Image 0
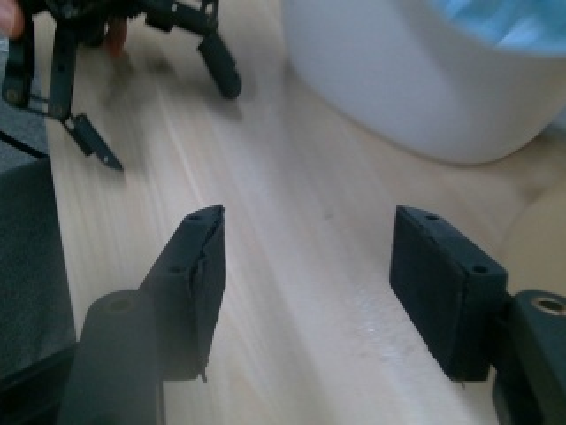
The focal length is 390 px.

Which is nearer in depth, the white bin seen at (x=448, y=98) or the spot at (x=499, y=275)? the spot at (x=499, y=275)
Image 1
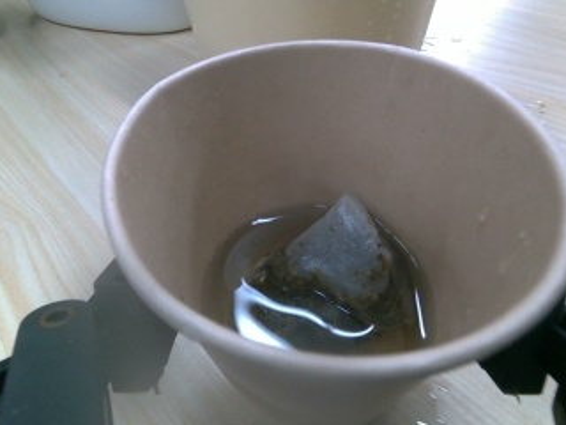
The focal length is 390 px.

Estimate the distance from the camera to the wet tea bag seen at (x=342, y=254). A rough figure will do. roughly 85 millimeters
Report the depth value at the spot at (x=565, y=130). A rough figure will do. roughly 197 millimeters
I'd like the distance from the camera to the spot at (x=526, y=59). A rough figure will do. roughly 248 millimeters
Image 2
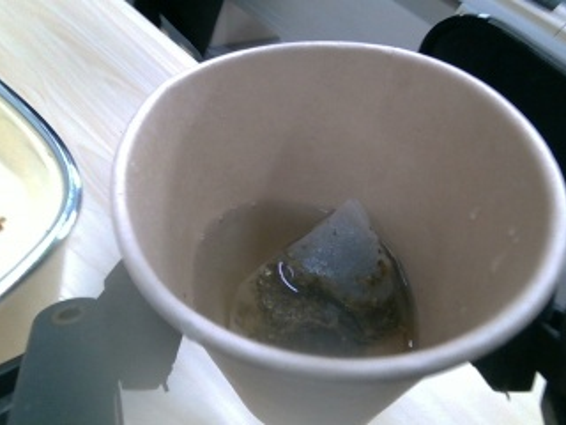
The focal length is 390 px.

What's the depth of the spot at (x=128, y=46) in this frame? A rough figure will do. roughly 405 millimeters
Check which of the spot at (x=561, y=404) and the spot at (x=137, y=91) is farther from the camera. the spot at (x=137, y=91)
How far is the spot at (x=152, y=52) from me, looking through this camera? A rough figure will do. roughly 415 millimeters
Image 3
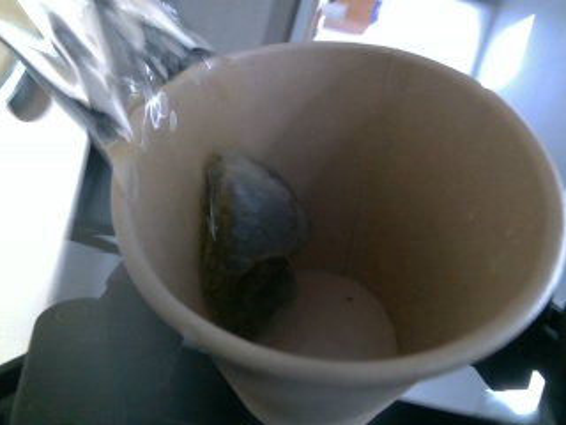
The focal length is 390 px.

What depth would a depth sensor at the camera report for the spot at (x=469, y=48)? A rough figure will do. roughly 1865 millimeters
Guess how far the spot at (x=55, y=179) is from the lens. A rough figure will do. roughly 318 millimeters
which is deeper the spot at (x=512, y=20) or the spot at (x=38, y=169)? the spot at (x=512, y=20)
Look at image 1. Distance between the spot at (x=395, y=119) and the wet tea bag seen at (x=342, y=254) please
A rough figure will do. roughly 35 millimeters
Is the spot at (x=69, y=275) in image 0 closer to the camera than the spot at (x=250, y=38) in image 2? yep
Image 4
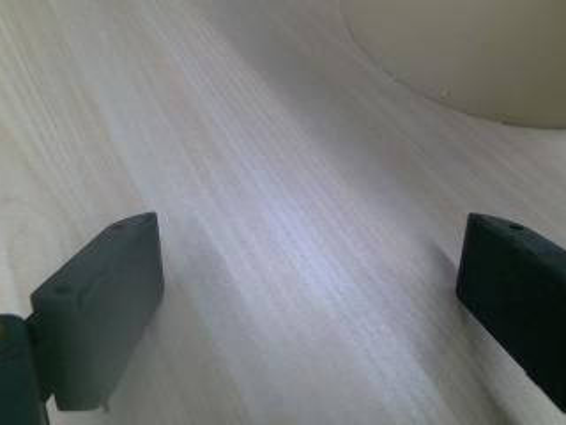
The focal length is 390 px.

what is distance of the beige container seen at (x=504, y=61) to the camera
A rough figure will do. roughly 114 millimeters
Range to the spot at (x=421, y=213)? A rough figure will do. roughly 114 millimeters
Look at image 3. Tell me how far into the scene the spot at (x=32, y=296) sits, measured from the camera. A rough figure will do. roughly 326 millimeters
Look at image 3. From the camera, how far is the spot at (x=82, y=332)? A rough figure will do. roughly 60 millimeters
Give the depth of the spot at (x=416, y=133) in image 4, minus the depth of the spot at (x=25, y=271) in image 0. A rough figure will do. -173 millimeters
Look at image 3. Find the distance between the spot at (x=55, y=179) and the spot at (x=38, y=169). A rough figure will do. roughly 25 millimeters
